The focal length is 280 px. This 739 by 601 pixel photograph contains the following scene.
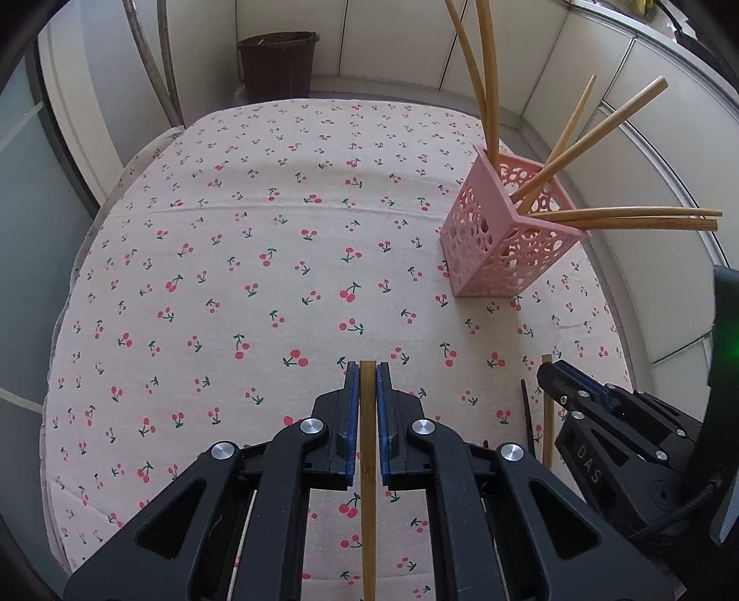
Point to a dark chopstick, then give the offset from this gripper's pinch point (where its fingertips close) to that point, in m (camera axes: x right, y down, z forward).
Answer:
[527, 407], offset (0.125, 0.049, 0.059)

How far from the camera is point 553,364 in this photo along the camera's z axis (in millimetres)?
156

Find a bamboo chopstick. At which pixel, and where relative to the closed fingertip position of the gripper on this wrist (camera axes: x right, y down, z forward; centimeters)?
(368, 463), offset (0.0, 3.6, -1.9)

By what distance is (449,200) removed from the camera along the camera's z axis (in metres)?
0.28

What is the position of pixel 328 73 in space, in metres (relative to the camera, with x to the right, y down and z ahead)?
(-0.155, -0.872, 0.824)

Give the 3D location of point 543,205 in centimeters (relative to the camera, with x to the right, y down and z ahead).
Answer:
(14.3, -8.0, 19.3)

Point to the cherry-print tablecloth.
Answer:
[259, 278]

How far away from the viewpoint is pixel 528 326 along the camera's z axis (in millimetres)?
227

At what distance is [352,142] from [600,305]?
1.167 feet

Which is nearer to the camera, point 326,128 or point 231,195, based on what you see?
point 231,195

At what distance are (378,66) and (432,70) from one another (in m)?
0.21

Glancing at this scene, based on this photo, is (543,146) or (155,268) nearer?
(155,268)

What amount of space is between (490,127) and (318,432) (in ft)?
0.63

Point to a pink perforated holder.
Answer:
[504, 241]

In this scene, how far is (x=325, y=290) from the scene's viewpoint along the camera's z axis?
0.22 meters

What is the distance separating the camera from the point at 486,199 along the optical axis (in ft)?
0.56

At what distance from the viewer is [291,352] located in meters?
0.19

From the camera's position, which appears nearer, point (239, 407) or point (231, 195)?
point (239, 407)

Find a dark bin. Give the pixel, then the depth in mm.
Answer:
(277, 65), 570 mm

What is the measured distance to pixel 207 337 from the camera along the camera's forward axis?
185 mm

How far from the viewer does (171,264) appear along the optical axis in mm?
207

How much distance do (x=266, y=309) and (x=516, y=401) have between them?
20.5 centimetres
